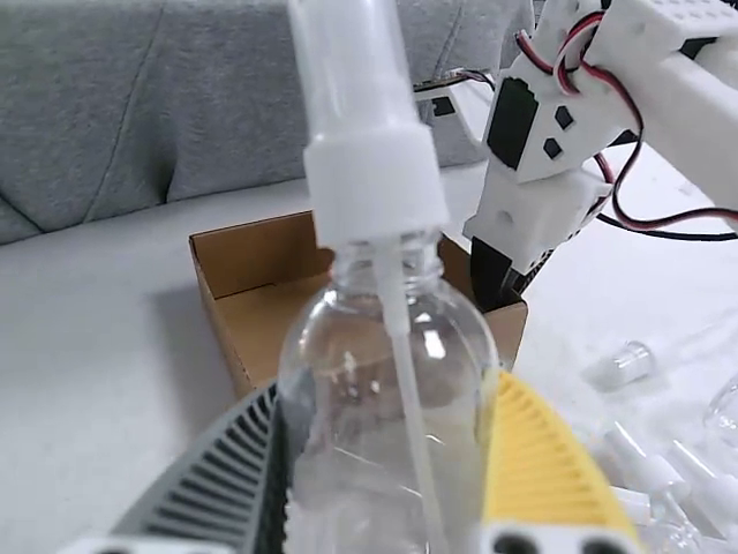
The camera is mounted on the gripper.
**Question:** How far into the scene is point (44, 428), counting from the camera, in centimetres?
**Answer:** 27.6cm

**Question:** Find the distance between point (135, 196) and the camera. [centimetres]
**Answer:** 45.2cm

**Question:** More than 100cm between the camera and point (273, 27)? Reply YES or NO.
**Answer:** NO

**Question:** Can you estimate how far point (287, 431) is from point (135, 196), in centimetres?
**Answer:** 38.6cm

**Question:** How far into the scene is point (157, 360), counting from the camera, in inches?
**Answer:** 12.6in

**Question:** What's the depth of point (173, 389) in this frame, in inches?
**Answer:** 11.8in

